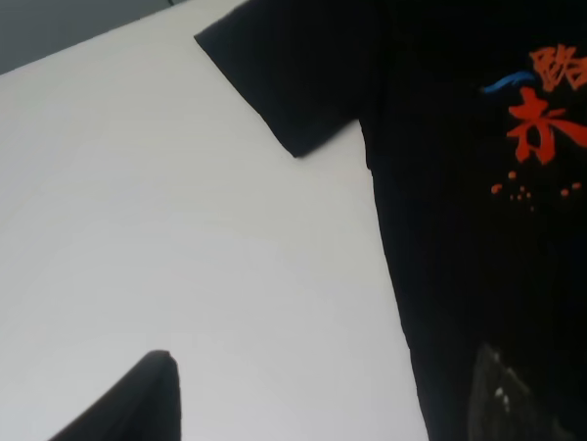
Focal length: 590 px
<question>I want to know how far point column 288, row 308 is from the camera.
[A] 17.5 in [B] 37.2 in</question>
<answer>[A]</answer>
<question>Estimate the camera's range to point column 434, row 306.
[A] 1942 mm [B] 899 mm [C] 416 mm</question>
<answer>[C]</answer>
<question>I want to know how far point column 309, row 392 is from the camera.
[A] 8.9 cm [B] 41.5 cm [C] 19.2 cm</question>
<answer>[B]</answer>
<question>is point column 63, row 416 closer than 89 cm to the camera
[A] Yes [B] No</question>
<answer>[A]</answer>
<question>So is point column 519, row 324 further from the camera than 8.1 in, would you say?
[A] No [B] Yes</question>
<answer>[B]</answer>
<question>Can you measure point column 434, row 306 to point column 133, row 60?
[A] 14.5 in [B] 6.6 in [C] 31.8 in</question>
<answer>[A]</answer>
